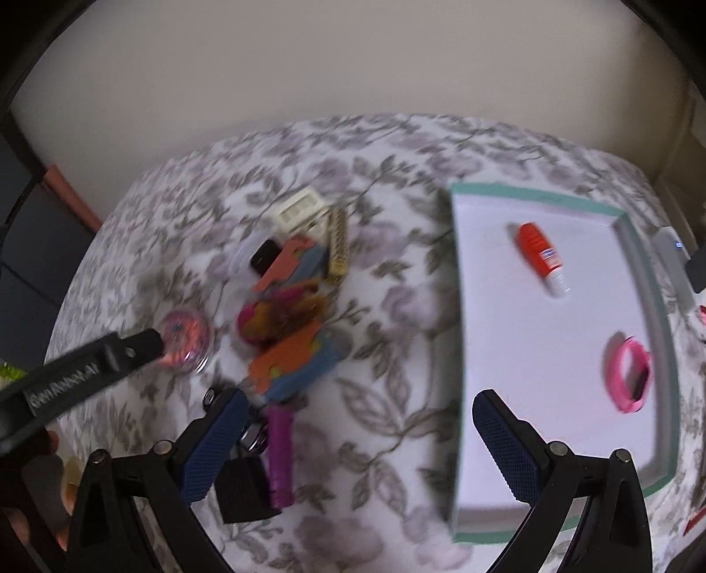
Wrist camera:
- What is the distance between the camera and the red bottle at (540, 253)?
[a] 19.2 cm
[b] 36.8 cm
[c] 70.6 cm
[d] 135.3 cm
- a
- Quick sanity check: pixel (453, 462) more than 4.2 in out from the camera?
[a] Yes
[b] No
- a
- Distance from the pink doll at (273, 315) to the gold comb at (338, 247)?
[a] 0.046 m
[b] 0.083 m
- b
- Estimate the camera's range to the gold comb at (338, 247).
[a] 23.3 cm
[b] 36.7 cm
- a
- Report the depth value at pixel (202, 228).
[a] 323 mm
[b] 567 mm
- a
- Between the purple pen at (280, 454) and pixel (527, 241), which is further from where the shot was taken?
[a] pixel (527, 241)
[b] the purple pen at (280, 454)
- a
